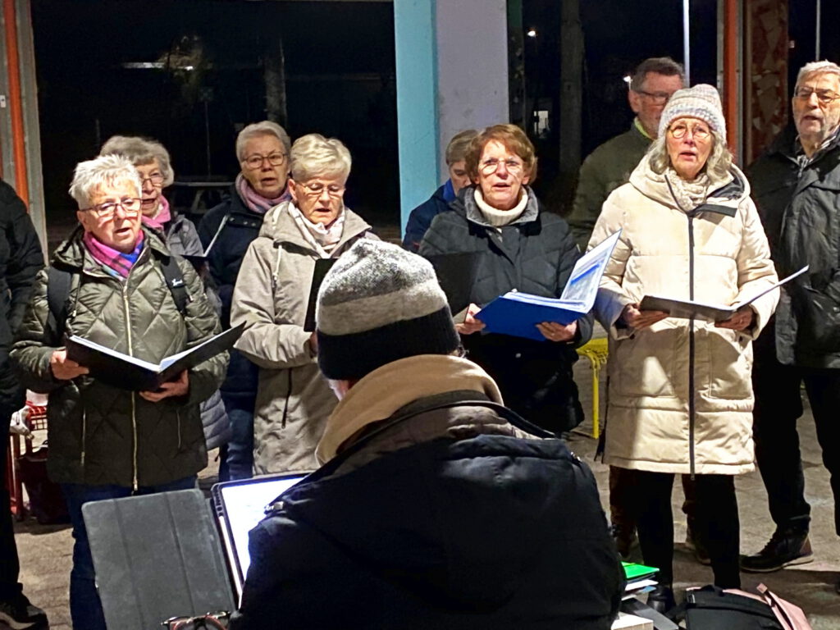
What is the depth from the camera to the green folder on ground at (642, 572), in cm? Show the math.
Opposite edges: (624, 574), (658, 569)
Real size parallel to the image plane ≈ 6.8 cm
Size in pixels = sqrt((658 - 624)^2 + (574 - 569)^2) = 34 px
Focal length ≈ 1150 px
Distance from the camera = focal length * real size / size in pixels = 1150 * 6.8 / 34 = 230.0 cm
